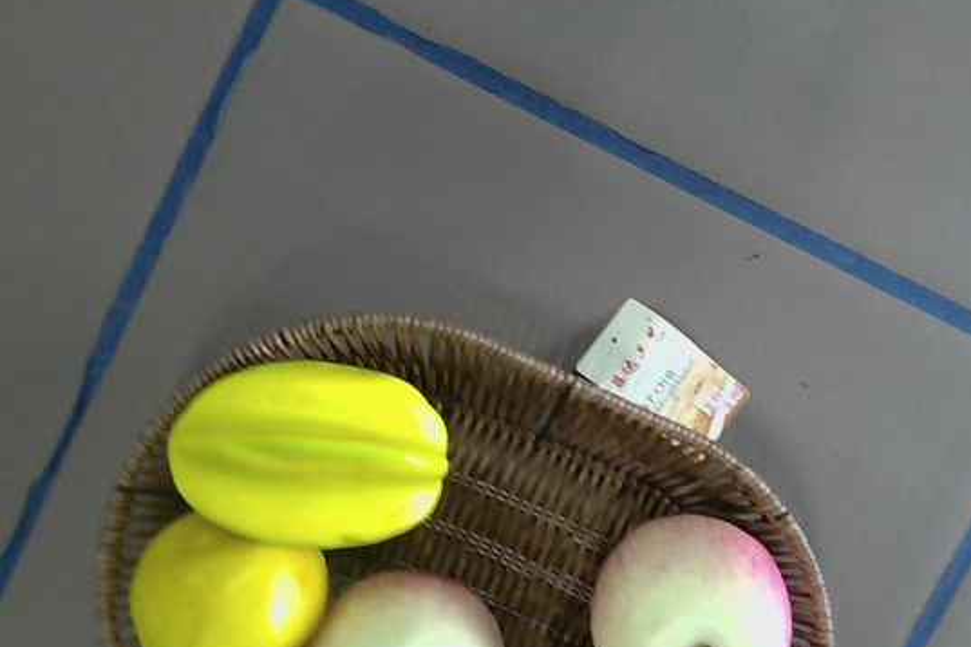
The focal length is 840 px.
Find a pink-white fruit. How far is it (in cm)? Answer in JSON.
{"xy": [689, 608], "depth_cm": 31.2}
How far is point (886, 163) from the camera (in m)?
0.379
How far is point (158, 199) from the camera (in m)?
0.368
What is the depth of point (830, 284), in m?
0.383
